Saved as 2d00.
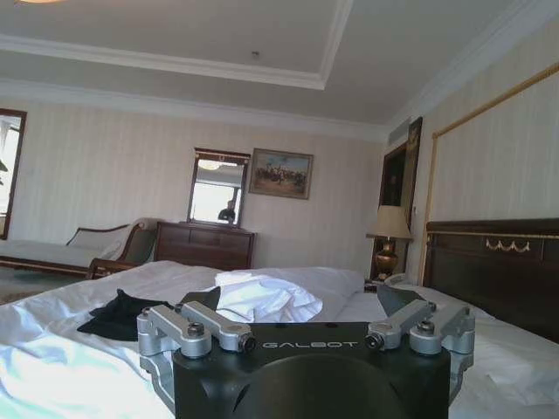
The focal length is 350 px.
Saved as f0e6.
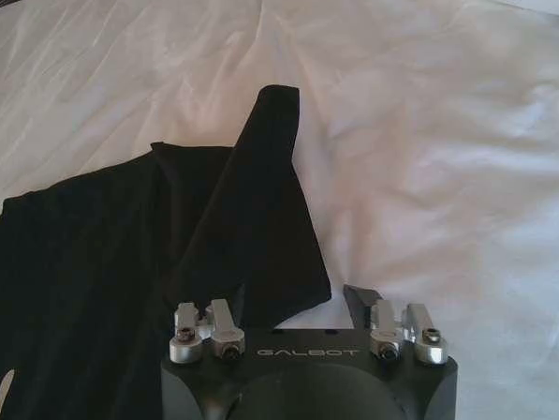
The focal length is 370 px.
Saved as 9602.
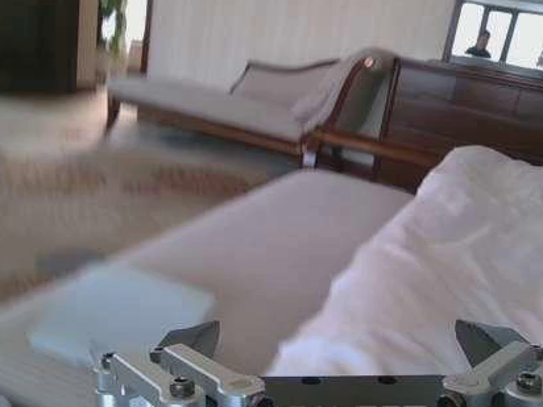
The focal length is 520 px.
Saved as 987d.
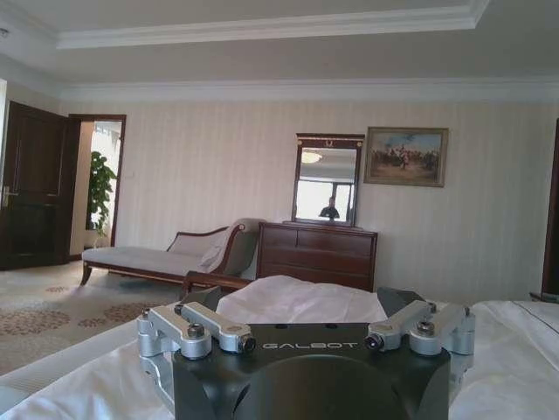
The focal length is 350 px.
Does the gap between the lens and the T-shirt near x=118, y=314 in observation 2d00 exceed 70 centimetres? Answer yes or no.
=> yes
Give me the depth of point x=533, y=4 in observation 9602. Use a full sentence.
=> The camera is separated from point x=533, y=4 in observation 9602 by 306 centimetres.
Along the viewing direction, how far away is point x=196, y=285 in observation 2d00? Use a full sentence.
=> Judging by eye, point x=196, y=285 in observation 2d00 is 185 centimetres from the camera.
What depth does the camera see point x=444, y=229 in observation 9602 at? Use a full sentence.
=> Relative to the camera, point x=444, y=229 in observation 9602 sits at a depth of 74 centimetres.
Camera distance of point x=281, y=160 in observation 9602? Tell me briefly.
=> The depth of point x=281, y=160 in observation 9602 is 362 centimetres.
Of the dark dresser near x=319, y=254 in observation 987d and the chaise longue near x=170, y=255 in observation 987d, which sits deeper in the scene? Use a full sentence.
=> Of the two, the dark dresser near x=319, y=254 in observation 987d and the chaise longue near x=170, y=255 in observation 987d, the farther is the chaise longue.
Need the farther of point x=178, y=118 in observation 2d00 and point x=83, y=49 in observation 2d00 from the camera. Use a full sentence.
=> Seen from the camera, of point x=178, y=118 in observation 2d00 and point x=83, y=49 in observation 2d00 the further one is point x=178, y=118 in observation 2d00.
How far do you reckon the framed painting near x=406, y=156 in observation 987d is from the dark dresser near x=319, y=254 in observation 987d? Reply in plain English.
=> Straight-line distance, the framed painting near x=406, y=156 in observation 987d to the dark dresser near x=319, y=254 in observation 987d: 135 centimetres.
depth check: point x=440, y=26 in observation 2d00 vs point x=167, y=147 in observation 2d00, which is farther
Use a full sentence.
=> Given point x=440, y=26 in observation 2d00 and point x=167, y=147 in observation 2d00, the farther one from the lens is point x=167, y=147 in observation 2d00.
